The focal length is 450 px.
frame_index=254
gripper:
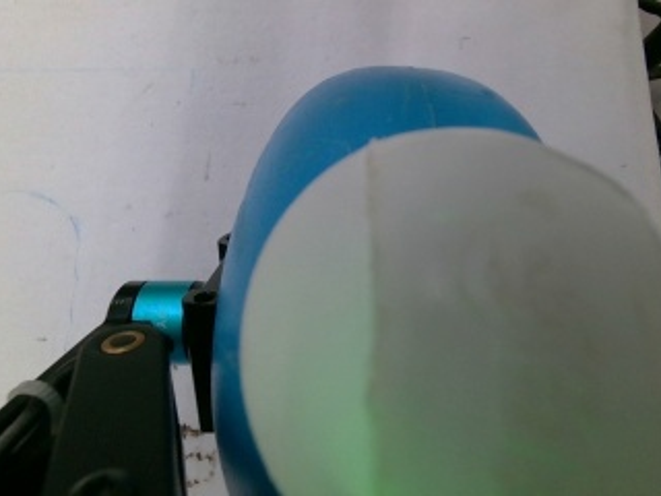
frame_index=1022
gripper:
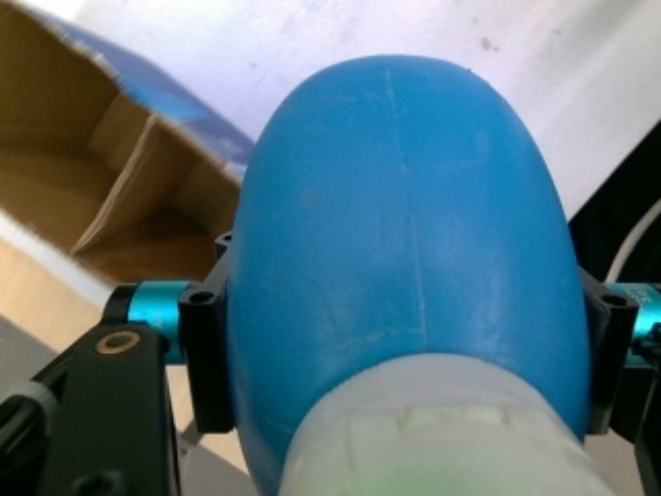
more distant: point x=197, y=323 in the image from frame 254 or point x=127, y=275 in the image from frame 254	point x=127, y=275 in the image from frame 254
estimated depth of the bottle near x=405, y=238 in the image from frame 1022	2.8 in
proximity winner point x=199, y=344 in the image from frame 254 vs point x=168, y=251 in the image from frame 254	point x=199, y=344 in the image from frame 254
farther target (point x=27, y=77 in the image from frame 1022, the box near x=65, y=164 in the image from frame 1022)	the box near x=65, y=164 in the image from frame 1022
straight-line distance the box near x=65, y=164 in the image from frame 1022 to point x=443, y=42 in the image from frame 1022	12.5 in
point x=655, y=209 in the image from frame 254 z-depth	8.7 in
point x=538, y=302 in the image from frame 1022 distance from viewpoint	2.7 in
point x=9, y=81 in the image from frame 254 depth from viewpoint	9.9 in
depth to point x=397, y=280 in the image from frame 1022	2.7 in
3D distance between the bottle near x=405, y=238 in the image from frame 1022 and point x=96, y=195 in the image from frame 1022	12.7 in
